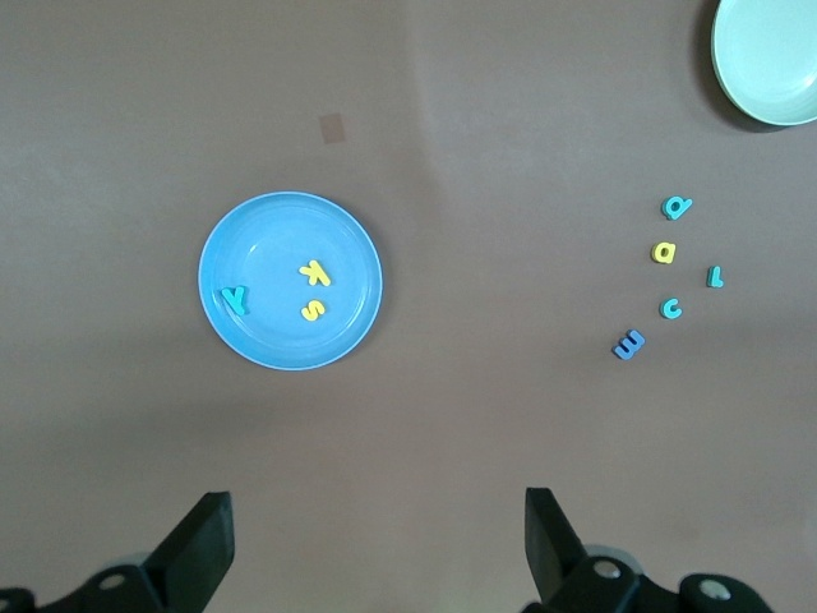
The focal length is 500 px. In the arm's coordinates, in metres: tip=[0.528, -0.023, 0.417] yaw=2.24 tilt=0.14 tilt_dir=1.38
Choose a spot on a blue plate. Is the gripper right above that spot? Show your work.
Blue plate: pixel (290, 275)
Spot straight below the gripper: (370, 298)
Gap right in the picture ≈ -0.089 m
Gap up in the picture ≈ 0.029 m
Picture right, in the arm's axes = (cos(yaw), sin(yaw)) = (cos(2.24), sin(2.24)) = (-0.620, 0.784)
Picture up, in the arm's axes = (-sin(yaw), cos(yaw)) = (-0.784, -0.620)
Move = gap right × picture right + gap up × picture up = -0.089 × (-0.620, 0.784) + 0.029 × (-0.784, -0.620) = (0.032, -0.088) m
New position = tip + move = (0.528, -0.023) + (0.032, -0.088) = (0.560, -0.111) m
Length of the move = √(0.032² + (-0.088)²) = 0.094 m
Lined up (within 0.02 m)? 0.094 ≥ 0.02, so no
